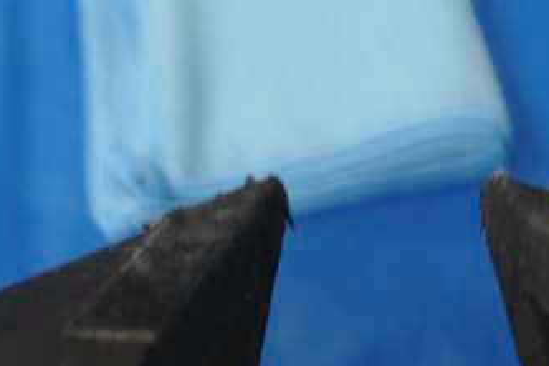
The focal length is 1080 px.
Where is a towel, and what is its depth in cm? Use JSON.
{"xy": [286, 43], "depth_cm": 40.4}
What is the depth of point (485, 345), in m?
0.331
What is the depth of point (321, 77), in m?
0.393
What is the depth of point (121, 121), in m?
0.383
